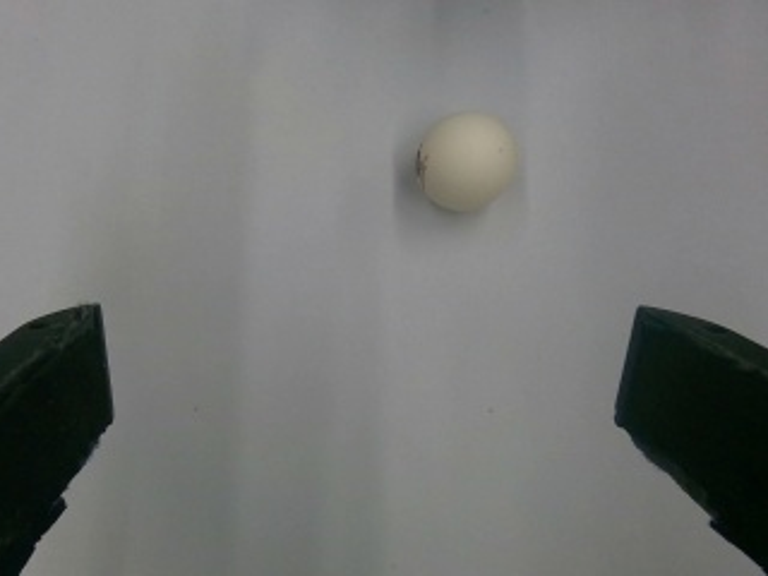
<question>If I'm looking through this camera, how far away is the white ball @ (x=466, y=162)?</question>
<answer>Approximately 20.3 centimeters</answer>
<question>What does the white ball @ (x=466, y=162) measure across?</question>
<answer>Approximately 3.8 centimeters</answer>
